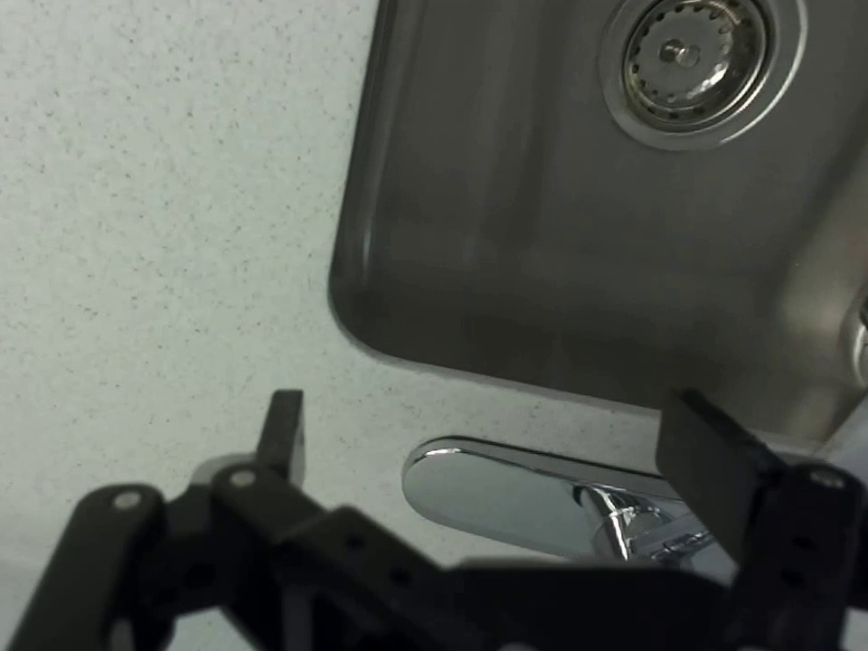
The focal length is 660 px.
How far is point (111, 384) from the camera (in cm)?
36.9
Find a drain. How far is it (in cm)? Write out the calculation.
Pixel: (698, 55)
Edge pixels: (601, 75), (793, 75)
Apparent size = 793 - 601 = 192 px
Real size ≈ 11.5 cm
Depth = focal length × real size / apparent size = 660 × 11.5 / 192 = 39.5 cm
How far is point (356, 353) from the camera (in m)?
0.344
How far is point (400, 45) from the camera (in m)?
0.396
